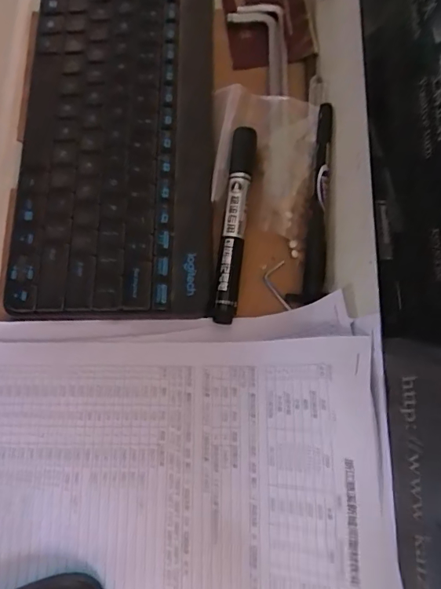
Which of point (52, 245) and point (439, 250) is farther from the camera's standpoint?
point (52, 245)

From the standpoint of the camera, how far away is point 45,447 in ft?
0.960

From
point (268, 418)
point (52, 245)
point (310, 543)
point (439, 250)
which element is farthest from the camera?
point (52, 245)

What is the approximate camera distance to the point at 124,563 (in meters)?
0.278

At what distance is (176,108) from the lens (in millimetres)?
343

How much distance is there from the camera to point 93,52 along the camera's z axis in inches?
14.10

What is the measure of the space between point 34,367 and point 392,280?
0.262 metres

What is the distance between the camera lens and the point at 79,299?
30.7 cm

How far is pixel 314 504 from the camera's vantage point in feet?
0.852

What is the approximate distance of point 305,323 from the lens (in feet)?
0.993

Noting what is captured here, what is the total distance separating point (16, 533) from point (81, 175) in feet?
0.772

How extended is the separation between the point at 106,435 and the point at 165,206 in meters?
0.155

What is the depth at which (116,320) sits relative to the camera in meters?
0.314

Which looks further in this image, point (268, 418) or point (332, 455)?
point (268, 418)

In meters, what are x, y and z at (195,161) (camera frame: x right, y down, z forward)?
(-0.017, -0.094, 0.329)

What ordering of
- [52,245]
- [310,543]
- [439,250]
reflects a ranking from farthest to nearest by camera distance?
[52,245]
[310,543]
[439,250]

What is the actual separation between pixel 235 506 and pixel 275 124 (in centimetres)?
26.6

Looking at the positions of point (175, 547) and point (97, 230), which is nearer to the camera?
point (175, 547)

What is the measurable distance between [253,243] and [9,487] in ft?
0.728

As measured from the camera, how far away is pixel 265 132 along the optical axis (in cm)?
35.1

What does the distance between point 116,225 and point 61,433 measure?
14.0cm

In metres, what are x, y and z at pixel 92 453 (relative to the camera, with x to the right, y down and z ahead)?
(-0.079, 0.099, 0.290)

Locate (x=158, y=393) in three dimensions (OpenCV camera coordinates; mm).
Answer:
(-40, 64, 300)
